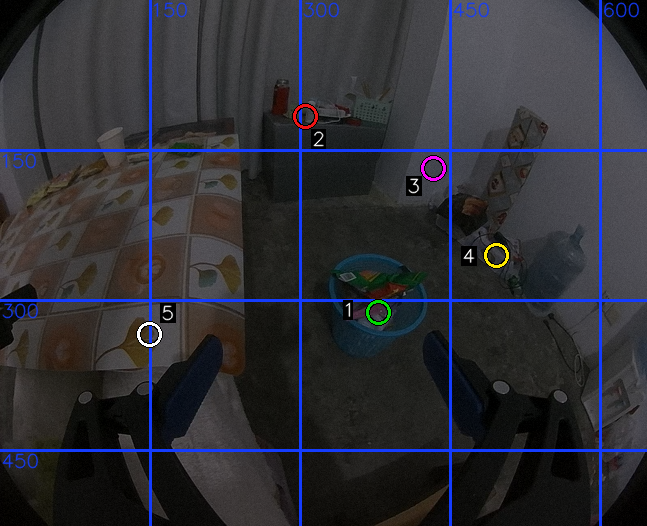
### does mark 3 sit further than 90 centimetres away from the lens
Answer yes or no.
yes

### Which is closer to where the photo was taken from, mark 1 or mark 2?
mark 1

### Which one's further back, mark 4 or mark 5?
mark 4

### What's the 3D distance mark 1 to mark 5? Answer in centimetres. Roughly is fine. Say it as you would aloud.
forty-three centimetres

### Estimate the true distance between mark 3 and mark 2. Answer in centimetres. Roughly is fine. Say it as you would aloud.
seventy-five centimetres

